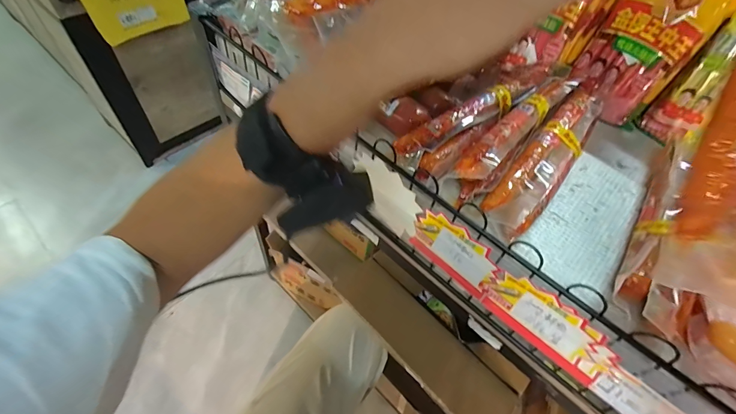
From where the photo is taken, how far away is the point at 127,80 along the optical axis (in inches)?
54.47

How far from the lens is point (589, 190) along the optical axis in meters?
0.448

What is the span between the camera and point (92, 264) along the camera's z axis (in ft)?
0.750

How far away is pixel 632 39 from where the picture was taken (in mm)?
484

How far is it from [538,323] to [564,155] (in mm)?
206

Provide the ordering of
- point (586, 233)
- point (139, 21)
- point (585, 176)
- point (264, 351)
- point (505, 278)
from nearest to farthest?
1. point (505, 278)
2. point (586, 233)
3. point (585, 176)
4. point (264, 351)
5. point (139, 21)

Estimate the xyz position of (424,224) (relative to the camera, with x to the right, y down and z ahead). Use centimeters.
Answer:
(6.2, 1.9, 39.7)

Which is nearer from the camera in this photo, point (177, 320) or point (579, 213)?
point (579, 213)

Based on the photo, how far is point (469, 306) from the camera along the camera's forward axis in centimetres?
44.9

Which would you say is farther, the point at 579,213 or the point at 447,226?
the point at 579,213

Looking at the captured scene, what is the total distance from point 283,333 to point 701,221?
112.0cm

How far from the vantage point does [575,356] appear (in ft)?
1.089

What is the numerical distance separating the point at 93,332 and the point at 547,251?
39.9 cm

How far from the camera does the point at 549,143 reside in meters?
0.437

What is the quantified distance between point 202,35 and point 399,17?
0.532 meters

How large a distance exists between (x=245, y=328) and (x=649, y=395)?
1065 millimetres

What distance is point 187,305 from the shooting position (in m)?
1.209

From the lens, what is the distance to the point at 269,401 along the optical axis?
53.8cm

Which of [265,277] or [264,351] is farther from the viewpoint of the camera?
[265,277]

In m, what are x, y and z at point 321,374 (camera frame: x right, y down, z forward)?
(-0.075, 0.268, 0.572)

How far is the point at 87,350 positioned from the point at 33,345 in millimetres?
26

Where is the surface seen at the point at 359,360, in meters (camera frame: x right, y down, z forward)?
(-0.014, 0.267, 0.619)

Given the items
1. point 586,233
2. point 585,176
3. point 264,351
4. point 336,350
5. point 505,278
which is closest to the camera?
point 505,278
